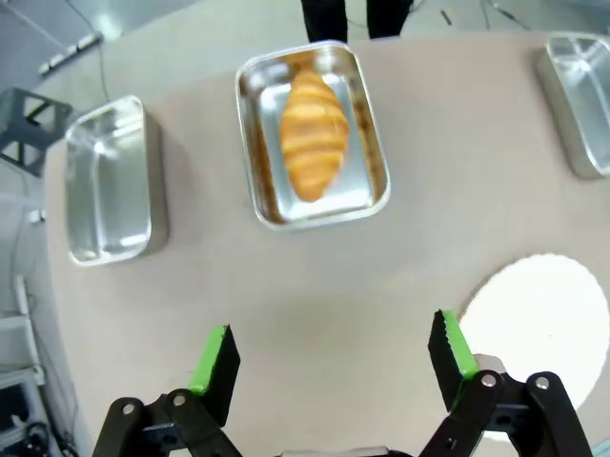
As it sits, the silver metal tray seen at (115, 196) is 55 mm tall.
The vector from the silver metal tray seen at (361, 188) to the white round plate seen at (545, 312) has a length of 256 mm.
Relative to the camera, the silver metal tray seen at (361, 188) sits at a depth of 360 mm.
